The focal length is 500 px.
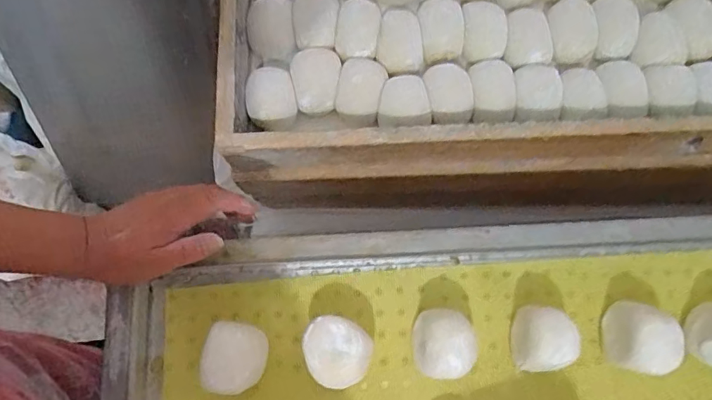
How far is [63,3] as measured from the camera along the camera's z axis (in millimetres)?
896

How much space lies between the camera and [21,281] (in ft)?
4.098

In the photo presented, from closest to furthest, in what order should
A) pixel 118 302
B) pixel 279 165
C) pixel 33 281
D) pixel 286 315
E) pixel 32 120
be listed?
pixel 118 302 < pixel 286 315 < pixel 279 165 < pixel 32 120 < pixel 33 281

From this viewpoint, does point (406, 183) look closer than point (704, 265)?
No

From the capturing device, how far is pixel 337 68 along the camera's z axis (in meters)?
0.546

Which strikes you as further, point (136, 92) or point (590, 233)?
point (136, 92)

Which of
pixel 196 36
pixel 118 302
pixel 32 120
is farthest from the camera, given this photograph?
pixel 32 120

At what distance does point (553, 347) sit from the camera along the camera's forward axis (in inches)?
16.10

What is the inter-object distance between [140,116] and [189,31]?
26.2cm

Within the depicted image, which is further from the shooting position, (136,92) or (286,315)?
(136,92)

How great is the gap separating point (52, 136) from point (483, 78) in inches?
39.19

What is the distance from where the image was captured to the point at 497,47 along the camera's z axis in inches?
22.22

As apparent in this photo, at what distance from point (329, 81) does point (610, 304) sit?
0.359m

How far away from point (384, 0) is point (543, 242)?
1.118ft

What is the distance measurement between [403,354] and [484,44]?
1.149ft

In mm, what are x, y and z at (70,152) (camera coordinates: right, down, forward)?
(-663, -110, 1160)

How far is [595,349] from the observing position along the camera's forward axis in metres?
0.466

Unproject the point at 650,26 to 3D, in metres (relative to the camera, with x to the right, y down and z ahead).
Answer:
(0.333, -0.197, 0.564)

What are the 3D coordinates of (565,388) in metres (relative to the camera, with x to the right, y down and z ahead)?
(0.190, 0.171, 0.452)

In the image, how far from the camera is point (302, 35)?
0.561m

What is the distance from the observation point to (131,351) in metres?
0.425

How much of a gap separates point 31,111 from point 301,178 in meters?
0.846

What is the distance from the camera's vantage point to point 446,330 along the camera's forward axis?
1.362ft
